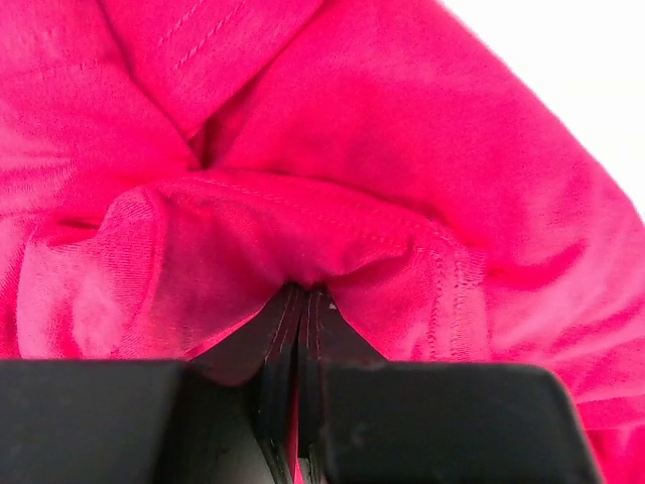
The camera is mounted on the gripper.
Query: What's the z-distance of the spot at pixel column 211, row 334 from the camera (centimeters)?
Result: 12 cm
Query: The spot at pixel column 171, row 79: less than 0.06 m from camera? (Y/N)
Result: N
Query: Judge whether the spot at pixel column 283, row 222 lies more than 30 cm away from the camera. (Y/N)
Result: N
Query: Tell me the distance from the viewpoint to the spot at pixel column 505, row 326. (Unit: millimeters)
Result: 151 mm
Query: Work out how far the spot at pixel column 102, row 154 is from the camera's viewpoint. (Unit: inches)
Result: 4 in
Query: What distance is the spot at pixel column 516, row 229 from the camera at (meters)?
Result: 0.14 m
